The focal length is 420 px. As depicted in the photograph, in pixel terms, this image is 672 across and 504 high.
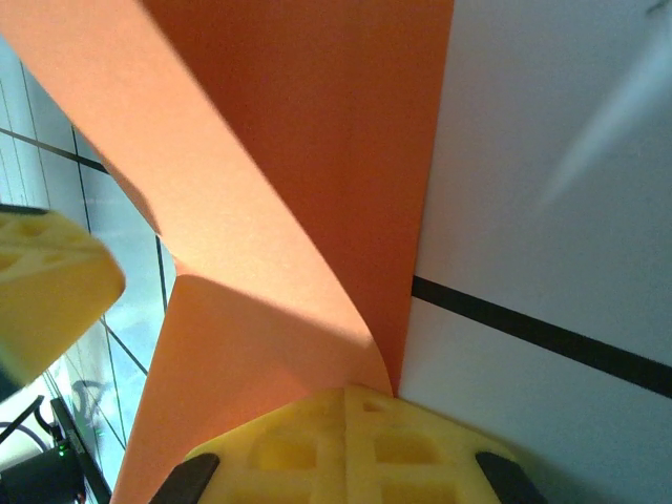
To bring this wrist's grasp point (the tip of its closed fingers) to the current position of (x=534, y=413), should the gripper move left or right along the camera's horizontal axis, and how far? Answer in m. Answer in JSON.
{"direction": "right", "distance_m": 0.028}

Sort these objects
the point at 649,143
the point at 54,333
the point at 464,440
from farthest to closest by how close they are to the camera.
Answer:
the point at 54,333, the point at 464,440, the point at 649,143

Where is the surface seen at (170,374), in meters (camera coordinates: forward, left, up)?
(0.131, 0.052, -0.037)

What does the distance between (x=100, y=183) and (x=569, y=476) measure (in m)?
0.21

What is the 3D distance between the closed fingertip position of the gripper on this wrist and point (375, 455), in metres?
0.03

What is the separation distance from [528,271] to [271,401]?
0.08 meters

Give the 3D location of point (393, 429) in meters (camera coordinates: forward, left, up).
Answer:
(0.071, -0.010, -0.030)

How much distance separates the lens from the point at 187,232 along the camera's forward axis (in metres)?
0.12

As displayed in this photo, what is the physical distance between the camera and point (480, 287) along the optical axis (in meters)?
0.07

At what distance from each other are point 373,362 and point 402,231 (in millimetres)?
30

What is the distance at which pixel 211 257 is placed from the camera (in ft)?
0.39

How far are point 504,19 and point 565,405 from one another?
5.4 cm

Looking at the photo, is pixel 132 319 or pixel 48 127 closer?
pixel 132 319

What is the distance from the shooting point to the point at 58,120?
23.2 centimetres

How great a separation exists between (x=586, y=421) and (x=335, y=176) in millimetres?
55

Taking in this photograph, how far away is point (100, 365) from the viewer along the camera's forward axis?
29.0 centimetres

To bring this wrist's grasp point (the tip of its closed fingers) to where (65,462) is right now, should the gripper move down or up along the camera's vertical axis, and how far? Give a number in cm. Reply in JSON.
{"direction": "down", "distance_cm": 17.9}

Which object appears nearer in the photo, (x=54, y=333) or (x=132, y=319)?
(x=54, y=333)

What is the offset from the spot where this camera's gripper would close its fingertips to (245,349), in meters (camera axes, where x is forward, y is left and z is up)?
(0.026, 0.028, 0.008)

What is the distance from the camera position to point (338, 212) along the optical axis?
0.261ft

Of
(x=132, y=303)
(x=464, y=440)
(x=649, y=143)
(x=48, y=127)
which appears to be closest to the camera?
(x=649, y=143)

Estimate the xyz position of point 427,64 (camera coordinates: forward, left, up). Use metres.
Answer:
(0.062, -0.014, 0.029)

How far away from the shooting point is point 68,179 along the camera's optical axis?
243 millimetres

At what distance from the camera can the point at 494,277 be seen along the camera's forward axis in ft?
0.21

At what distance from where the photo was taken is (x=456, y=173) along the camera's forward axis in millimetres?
64

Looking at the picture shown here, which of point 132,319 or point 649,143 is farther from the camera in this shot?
point 132,319
